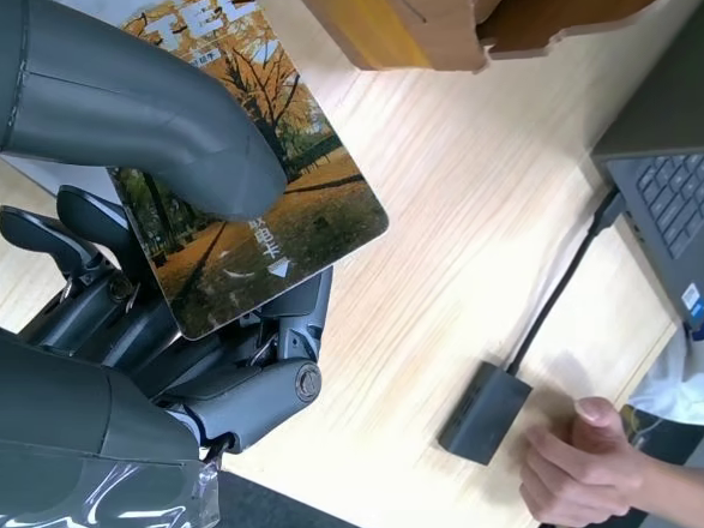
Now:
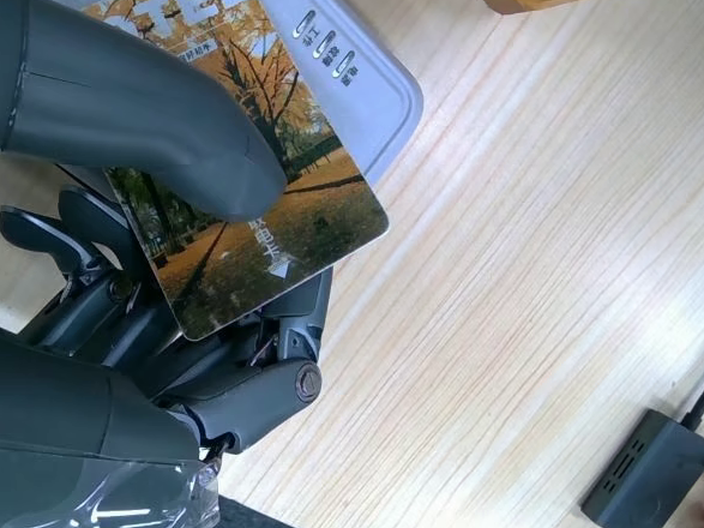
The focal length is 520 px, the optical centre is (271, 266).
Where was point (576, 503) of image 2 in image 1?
[434, 437]
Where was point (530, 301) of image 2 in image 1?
[392, 281]
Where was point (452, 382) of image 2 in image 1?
[336, 344]
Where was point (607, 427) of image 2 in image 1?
[454, 377]
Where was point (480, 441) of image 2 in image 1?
[359, 390]
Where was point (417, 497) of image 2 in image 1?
[313, 437]
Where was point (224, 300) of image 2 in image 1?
moved
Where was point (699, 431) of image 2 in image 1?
[518, 376]
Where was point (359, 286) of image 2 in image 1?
hidden
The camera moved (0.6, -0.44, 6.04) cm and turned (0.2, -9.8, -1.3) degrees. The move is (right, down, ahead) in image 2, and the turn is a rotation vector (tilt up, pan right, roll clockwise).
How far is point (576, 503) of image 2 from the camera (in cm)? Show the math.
Same point in image 1: (434, 437)
Lens distortion: small
Corrected for the turn = (434, 437) rotated by (-0.2, 9.8, 1.3) degrees = (534, 456)
Disparity in y = 456 - 503 = -47 px
Pixels from centre = 456 - 266 = 190 px
Depth = (focal length * move down - pixels from centre * move ahead) / disparity = (520 * (-0.44) - 190 * 6.04) / (-47) = (-228.8 - 1147.6) / (-47) = -1376.4 / (-47) = 29.3 cm
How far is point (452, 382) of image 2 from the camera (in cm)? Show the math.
Same point in image 1: (336, 344)
Lens distortion: small
Corrected for the turn = (336, 344) rotated by (-0.2, 9.8, 1.3) degrees = (427, 351)
Disparity in y = 351 - 382 = -31 px
Pixels from centre = 351 - 266 = 85 px
Depth = (focal length * move down - pixels from centre * move ahead) / disparity = (520 * (-0.44) - 85 * 6.04) / (-31) = (-228.8 - 513.4) / (-31) = -742.2 / (-31) = 23.9 cm
